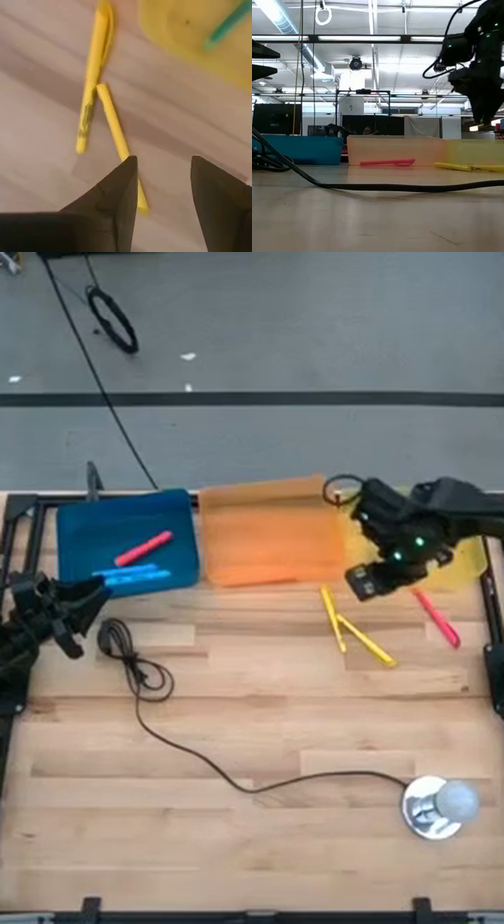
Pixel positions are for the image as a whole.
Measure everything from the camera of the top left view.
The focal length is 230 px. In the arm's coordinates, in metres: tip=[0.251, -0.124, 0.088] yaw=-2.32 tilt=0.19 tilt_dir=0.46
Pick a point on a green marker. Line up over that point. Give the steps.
Green marker: pixel (234, 20)
Going straight down, the gripper lands at: (175, 116)
Offset right in the picture ≈ 0.042 m
Offset up in the picture ≈ 0.078 m
Picture right, in the arm's axes = (cos(yaw), sin(yaw)) = (cos(-2.32), sin(-2.32)) = (-0.681, -0.732)
Picture up, in the arm's axes = (-sin(yaw), cos(yaw)) = (0.732, -0.681)
Move = offset right * picture right + offset up * picture up = 0.042 * (-0.681, -0.732) + 0.078 * (0.732, -0.681) = (0.028, -0.084) m
Target = tip + move = (0.251, -0.124) + (0.028, -0.084) = (0.279, -0.208) m
Distance to move = sqrt(0.028^2 + (-0.084)^2) = 0.089 m
Lined up before the move (within 0.02 m)? 0.089 >= 0.02, so no
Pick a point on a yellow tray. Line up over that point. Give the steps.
Yellow tray: pixel (251, 70)
Going straight down, the gripper lands at: (175, 116)
Offset right in the picture ≈ 0.060 m
Offset up in the picture ≈ 0.042 m
Picture right, in the arm's axes = (cos(yaw), sin(yaw)) = (cos(-2.32), sin(-2.32)) = (-0.681, -0.732)
Picture up, in the arm's axes = (-sin(yaw), cos(yaw)) = (0.732, -0.681)
Move = offset right * picture right + offset up * picture up = 0.060 * (-0.681, -0.732) + 0.042 * (0.732, -0.681) = (-0.010, -0.073) m
Target = tip + move = (0.251, -0.124) + (-0.010, -0.073) = (0.241, -0.197) m
Distance to move = sqrt((-0.010)^2 + (-0.073)^2) = 0.074 m
Lined up before the move (within 0.02 m)? 0.074 >= 0.02, so no
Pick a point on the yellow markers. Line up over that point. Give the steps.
Yellow markers: pixel (91, 92)
Going straight down, the gripper lands at: (175, 116)
Offset right in the picture ≈ -0.076 m
Offset up in the picture ≈ 0.021 m
Picture right, in the arm's axes = (cos(yaw), sin(yaw)) = (cos(-2.32), sin(-2.32)) = (-0.681, -0.732)
Picture up, in the arm's axes = (-sin(yaw), cos(yaw)) = (0.732, -0.681)
Move = offset right * picture right + offset up * picture up = -0.076 * (-0.681, -0.732) + 0.021 * (0.732, -0.681) = (0.067, 0.041) m
Target = tip + move = (0.251, -0.124) + (0.067, 0.041) = (0.318, -0.083) m
Distance to move = sqrt(0.067^2 + 0.041^2) = 0.079 m
Lined up before the move (within 0.02 m)? 0.079 >= 0.02, so no
